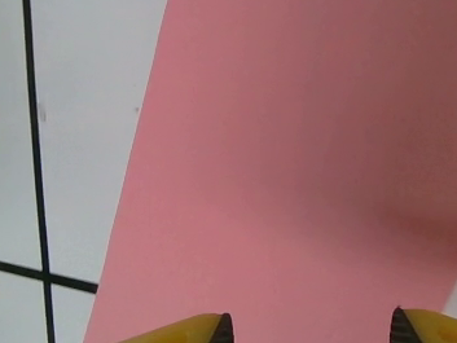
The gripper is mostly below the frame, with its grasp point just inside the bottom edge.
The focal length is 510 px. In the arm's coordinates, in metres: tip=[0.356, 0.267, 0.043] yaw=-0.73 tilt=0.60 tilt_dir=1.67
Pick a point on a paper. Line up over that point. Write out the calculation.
Paper: at (328, 183)
Spot straight below the gripper: (371, 285)
Error right in the image: about -0.011 m
Error up in the image: about 0.024 m
Image right, in the arm's axes = (cos(yaw), sin(yaw)) = (cos(-0.73), sin(-0.73)) = (0.745, -0.667)
Image up, in the arm's axes = (-sin(yaw), cos(yaw)) = (0.667, 0.745)
Move = error right * image right + error up * image up = -0.011 * (0.745, -0.667) + 0.024 * (0.667, 0.745) = (0.008, 0.025) m
Goal = tip + move = (0.356, 0.267) + (0.008, 0.025) = (0.364, 0.292) m
Length of the move = sqrt(0.008^2 + 0.025^2) = 0.026 m
Lined up to begin with (within 0.02 m)? 0.026 >= 0.02, so no
